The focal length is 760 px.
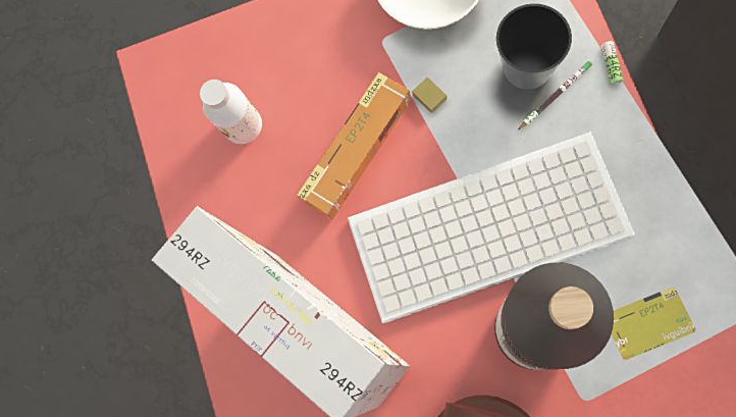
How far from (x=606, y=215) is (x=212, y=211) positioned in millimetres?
465

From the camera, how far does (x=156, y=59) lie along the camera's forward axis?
0.983m

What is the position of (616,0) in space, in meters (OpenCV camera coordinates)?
(0.555, -0.465, 1.691)

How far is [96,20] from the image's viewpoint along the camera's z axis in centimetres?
184.3

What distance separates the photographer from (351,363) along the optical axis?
0.590 m

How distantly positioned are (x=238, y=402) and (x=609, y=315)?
456mm

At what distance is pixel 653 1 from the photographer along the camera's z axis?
1.680m

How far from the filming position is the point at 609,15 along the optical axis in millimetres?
1686

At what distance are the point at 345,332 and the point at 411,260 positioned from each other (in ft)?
0.939

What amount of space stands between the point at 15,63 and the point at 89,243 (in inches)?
19.66

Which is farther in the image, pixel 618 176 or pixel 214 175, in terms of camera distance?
pixel 214 175

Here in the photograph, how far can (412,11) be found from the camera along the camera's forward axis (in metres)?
0.948

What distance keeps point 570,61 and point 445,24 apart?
0.517 ft

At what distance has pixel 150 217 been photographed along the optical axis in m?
1.720

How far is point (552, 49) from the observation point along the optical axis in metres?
0.896

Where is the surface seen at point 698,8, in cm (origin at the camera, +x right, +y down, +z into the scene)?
(62.4, -37.7, 142.6)

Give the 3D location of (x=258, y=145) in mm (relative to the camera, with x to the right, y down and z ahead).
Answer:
(-136, -78, 942)

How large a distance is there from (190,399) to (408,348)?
901 mm

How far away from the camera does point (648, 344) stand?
83.6cm
